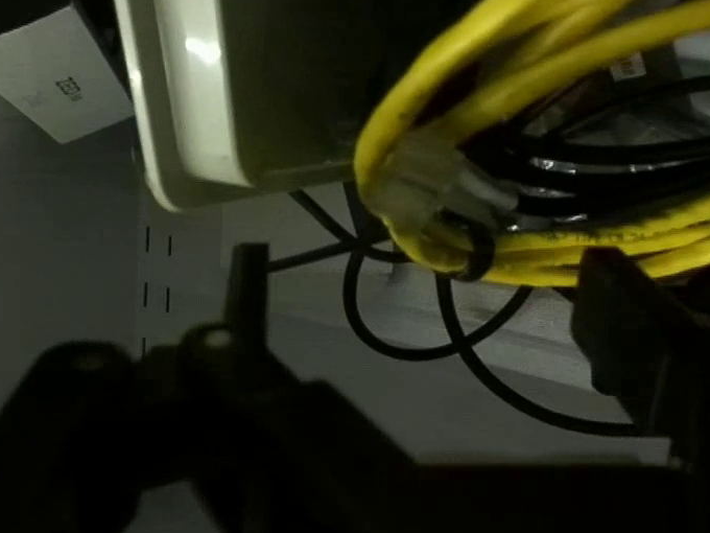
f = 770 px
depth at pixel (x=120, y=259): 50.2 centimetres
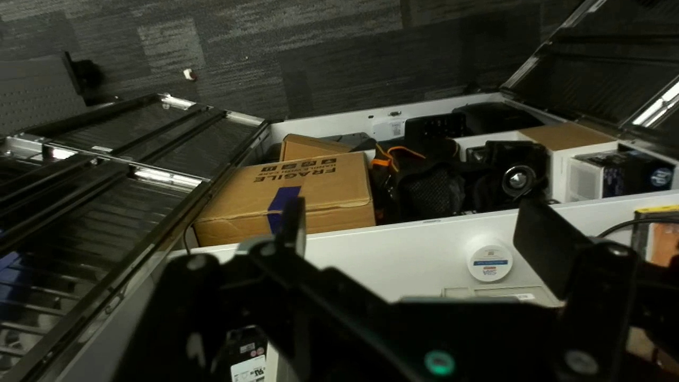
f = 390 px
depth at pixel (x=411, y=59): 158.5 centimetres
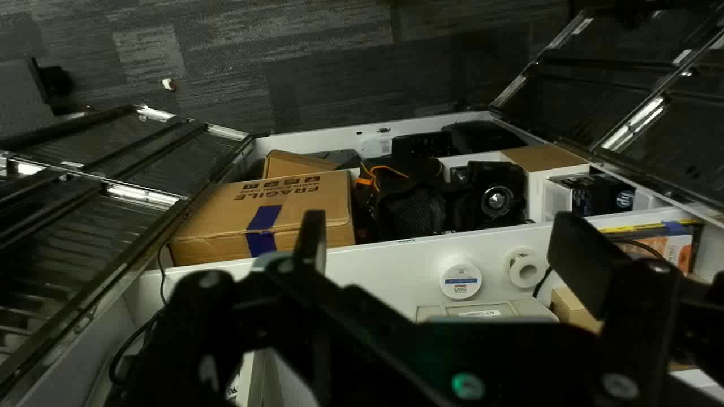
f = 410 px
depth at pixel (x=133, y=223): 74.0 centimetres
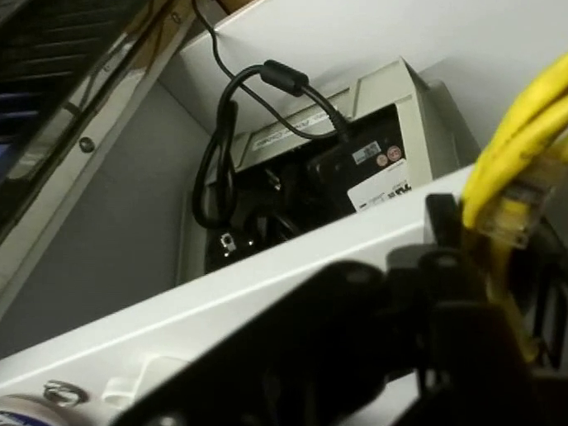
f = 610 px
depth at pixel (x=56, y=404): 27.8 centimetres
